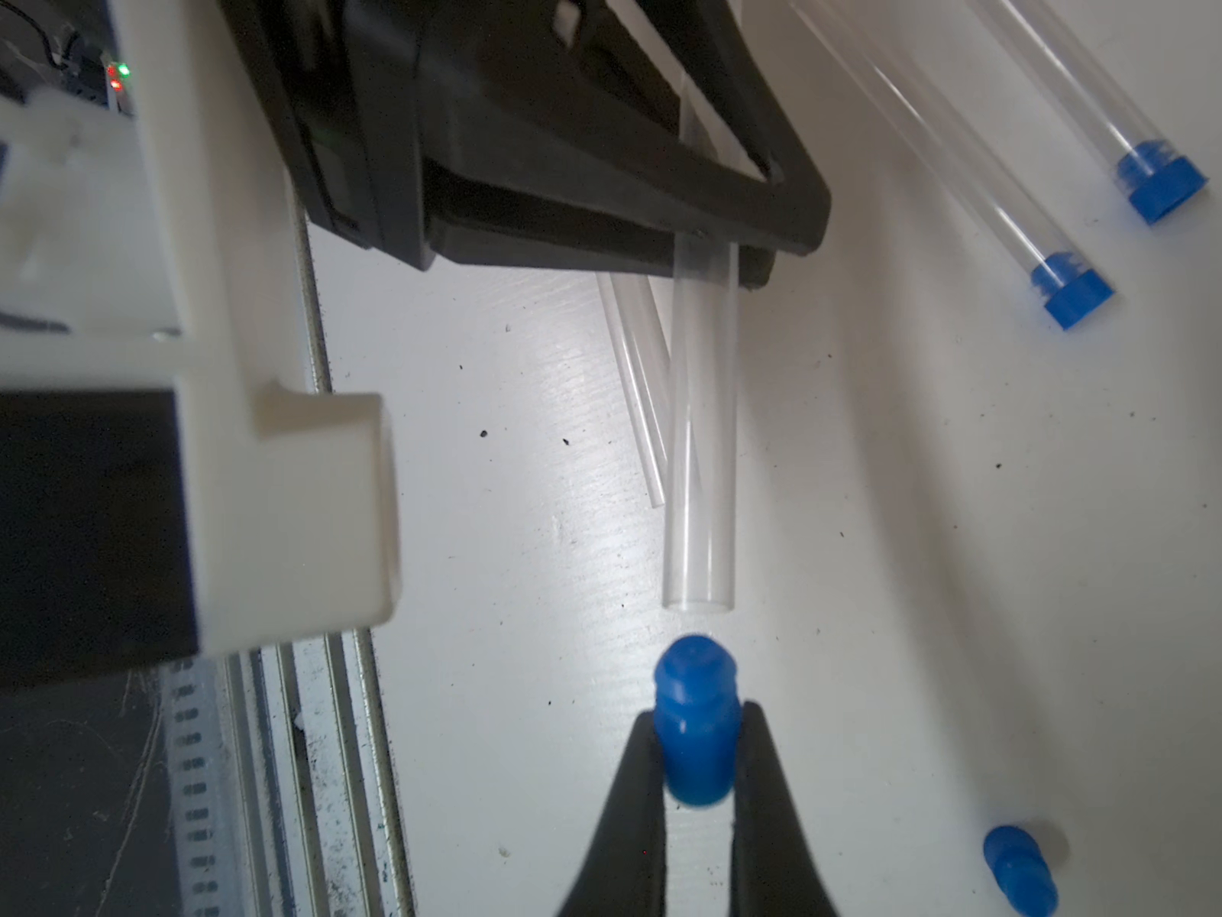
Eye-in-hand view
- A curtain drawn sideways across the camera's view hides the blue stopper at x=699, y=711 sooner than the test tube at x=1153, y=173. Was it drawn from the right or left?
- Left
- If the test tube were nudged slightly to the right from the camera's view, would the test tube and the blue stopper end up further apart or closer together?
- Further apart
